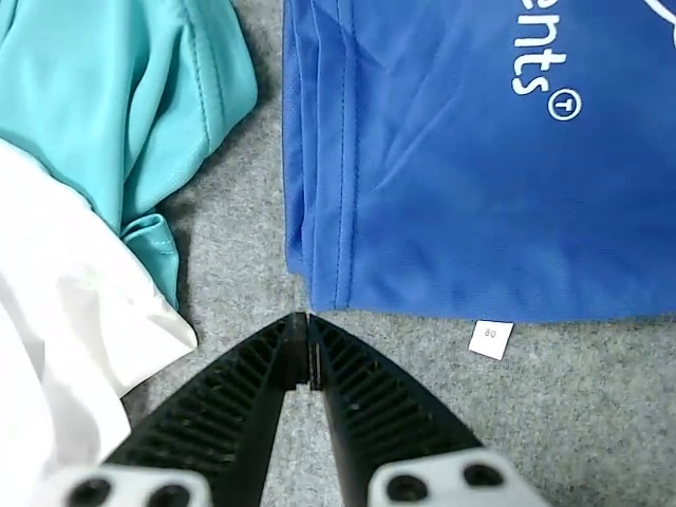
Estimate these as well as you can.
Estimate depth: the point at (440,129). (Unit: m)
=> 0.198 m.
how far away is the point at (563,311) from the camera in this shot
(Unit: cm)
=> 19.9 cm.
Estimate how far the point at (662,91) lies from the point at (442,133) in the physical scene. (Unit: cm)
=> 8.3 cm.
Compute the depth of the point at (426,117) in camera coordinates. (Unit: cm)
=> 19.8 cm.
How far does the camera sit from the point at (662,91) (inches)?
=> 7.2 in.
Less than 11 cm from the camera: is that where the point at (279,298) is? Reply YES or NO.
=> NO.
